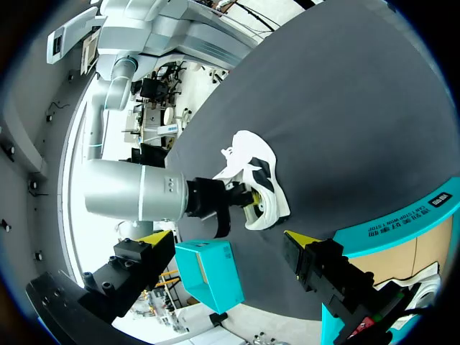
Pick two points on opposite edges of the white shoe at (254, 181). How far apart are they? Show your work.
Real span: about 24.3 cm
Edges: (231, 145), (278, 219)
Span in the image = sqrt((278 - 231)^2 + (219 - 145)^2) = 88 px
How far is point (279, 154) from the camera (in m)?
0.397
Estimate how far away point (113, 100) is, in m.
0.401
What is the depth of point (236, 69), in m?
0.510
